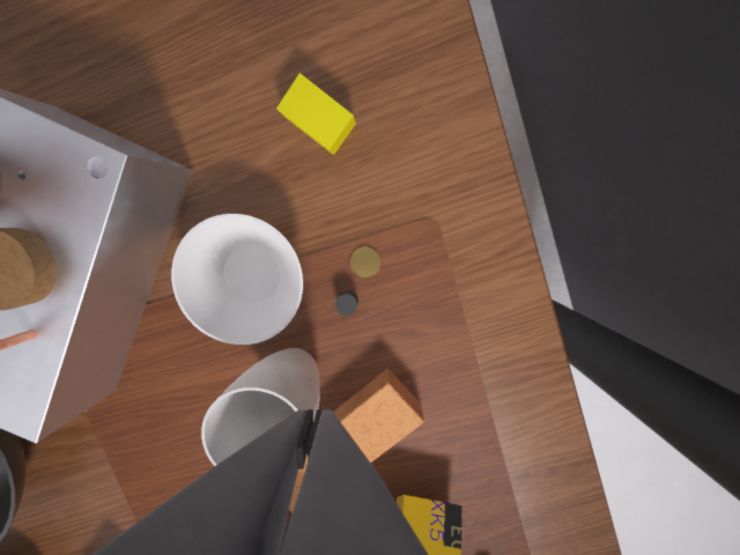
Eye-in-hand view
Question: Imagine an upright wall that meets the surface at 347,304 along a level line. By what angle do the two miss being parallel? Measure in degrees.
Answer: 90

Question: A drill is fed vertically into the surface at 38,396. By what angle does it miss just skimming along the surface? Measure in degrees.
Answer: 90

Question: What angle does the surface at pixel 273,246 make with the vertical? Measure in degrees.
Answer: 40

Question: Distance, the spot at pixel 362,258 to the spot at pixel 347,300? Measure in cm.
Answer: 3.1

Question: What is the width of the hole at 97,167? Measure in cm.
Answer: 1.1

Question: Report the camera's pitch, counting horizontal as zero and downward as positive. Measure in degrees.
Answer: 80

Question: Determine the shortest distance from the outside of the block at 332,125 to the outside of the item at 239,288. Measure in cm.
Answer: 6.0

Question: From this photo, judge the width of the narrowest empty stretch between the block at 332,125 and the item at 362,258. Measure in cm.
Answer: 6.6

